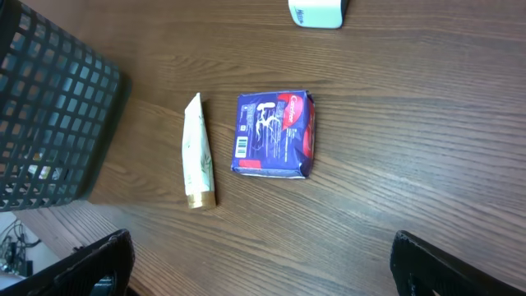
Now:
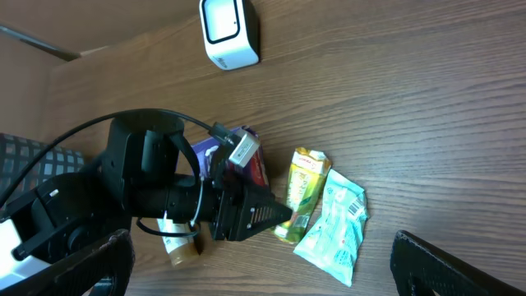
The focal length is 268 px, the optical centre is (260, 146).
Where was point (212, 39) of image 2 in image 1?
out of view
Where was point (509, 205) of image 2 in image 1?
out of view
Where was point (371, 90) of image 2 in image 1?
[460, 96]
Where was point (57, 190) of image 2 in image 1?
moved
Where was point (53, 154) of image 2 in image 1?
[92, 60]
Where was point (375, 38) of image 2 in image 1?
[486, 39]
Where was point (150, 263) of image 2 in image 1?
[162, 197]
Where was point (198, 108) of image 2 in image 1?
[256, 57]
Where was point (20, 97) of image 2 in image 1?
out of view
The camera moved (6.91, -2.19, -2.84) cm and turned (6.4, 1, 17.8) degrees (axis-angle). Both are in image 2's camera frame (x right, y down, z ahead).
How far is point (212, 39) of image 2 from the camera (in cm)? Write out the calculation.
In image 1: out of view, so can't triangulate
Estimated depth ≈ 48.2 cm
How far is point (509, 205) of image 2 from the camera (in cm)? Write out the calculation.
In image 1: out of view, so can't triangulate
Estimated depth ≈ 30.4 cm
